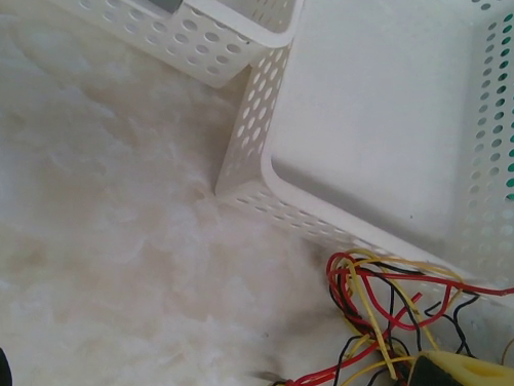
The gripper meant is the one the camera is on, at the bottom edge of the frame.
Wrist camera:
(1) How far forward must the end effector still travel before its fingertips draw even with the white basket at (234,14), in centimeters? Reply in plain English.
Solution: The forward distance from the fingertips along the gripper's pointing direction to the white basket at (234,14) is 17.0 cm.
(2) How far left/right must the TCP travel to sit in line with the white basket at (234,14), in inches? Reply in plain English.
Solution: For the fingers to line up with the white basket at (234,14), the hand should shift 0.5 in right.
